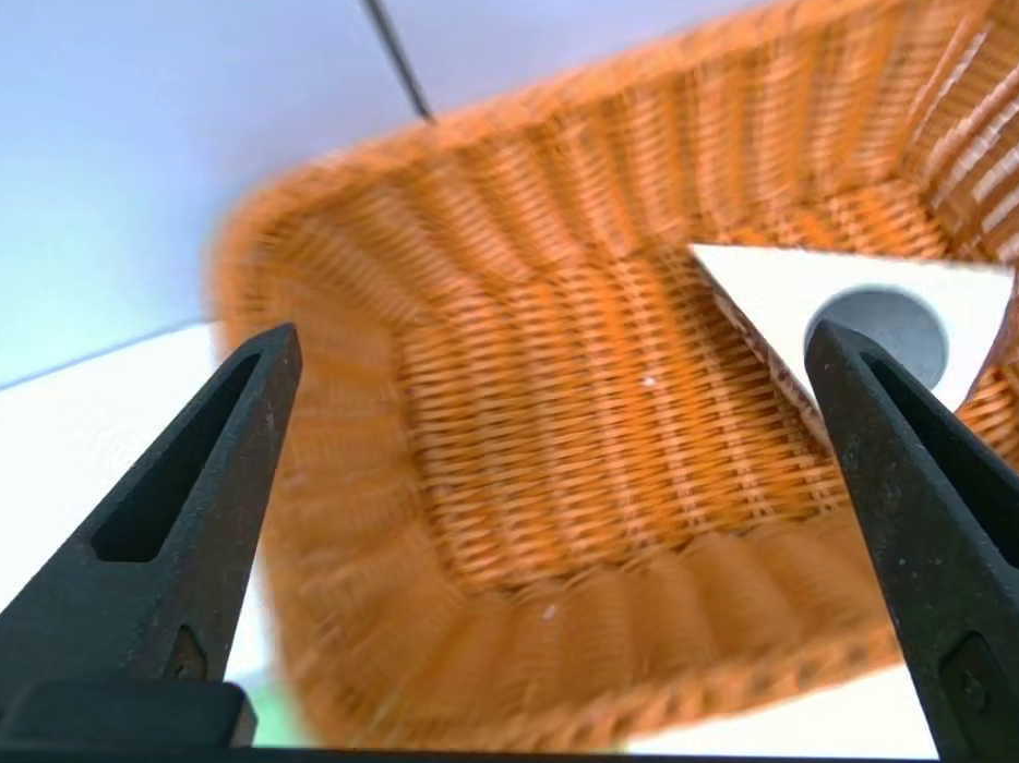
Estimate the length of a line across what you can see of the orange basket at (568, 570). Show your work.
Physical size ≈ 19.9 cm
Edges: (638, 49), (816, 685)
Size in the image = √((816 - 638)² + (685 - 49)²) = 660 px
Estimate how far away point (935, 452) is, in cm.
9.3
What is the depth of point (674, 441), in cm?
27.9
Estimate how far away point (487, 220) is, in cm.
27.5
